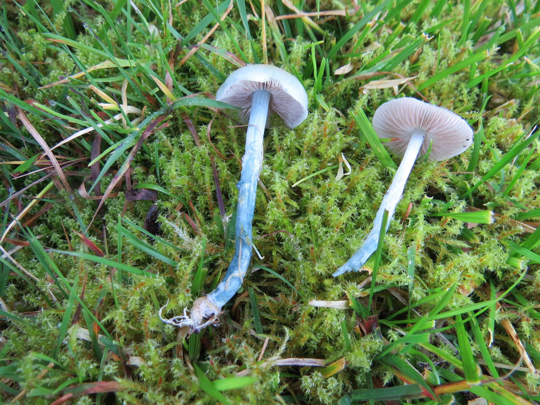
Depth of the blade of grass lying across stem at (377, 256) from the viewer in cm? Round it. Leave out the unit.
9
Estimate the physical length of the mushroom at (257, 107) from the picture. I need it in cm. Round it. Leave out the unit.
8
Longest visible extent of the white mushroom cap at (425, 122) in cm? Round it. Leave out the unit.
3
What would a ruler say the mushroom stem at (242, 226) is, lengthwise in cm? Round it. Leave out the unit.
7
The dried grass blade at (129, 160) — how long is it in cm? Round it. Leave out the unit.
4
